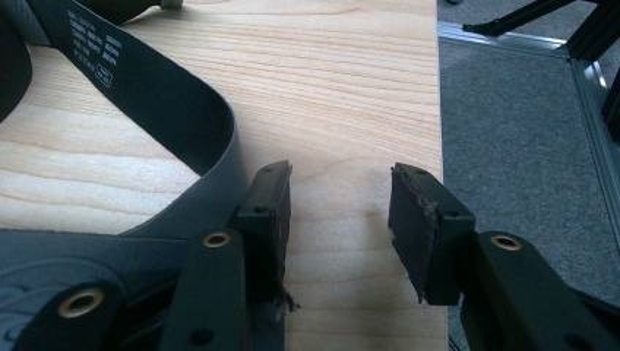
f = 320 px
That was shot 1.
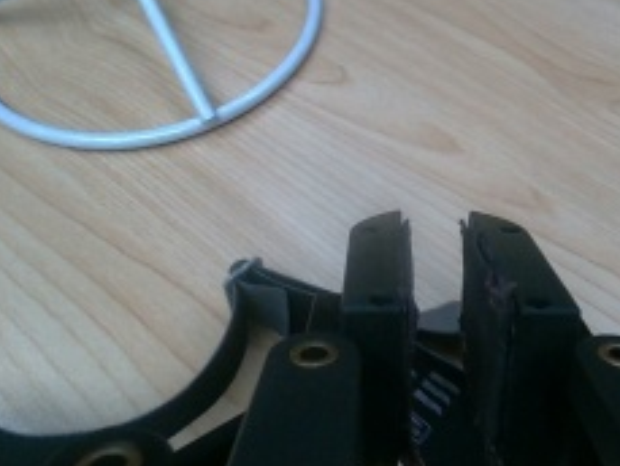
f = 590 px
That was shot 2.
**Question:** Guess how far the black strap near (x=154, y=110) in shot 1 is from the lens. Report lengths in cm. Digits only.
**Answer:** 12.8

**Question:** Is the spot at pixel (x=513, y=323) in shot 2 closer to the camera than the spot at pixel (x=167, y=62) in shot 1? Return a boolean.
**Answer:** true

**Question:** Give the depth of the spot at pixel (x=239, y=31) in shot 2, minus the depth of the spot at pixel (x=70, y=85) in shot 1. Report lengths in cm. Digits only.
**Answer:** 9.4

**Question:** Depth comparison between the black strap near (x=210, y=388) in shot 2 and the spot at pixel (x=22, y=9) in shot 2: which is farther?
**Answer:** spot at pixel (x=22, y=9) in shot 2

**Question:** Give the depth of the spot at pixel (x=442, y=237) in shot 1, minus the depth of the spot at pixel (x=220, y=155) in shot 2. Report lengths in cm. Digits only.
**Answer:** -13.6

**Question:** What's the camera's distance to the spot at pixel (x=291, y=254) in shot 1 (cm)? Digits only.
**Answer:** 10.7

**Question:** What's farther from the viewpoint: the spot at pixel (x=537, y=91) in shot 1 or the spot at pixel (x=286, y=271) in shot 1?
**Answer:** spot at pixel (x=537, y=91) in shot 1

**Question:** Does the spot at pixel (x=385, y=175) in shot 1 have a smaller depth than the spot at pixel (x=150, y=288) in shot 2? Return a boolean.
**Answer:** true

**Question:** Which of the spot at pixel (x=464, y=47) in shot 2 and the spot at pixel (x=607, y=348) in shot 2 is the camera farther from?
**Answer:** spot at pixel (x=464, y=47) in shot 2

